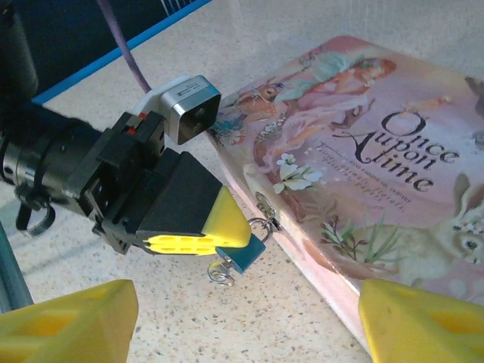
Operator: In a Cartesian frame with y pointing up over the image, would subtracting the y of the hasp at (x=266, y=210) from the y of the key at (x=221, y=274) give a positive or negative number?
1) positive
2) negative
Robot: 2
Operator: When handing tools across in bottom-to-top image order, which of the key at (x=221, y=274) or the hasp at (x=266, y=210) passes over last?
1) the hasp
2) the key
Robot: 1
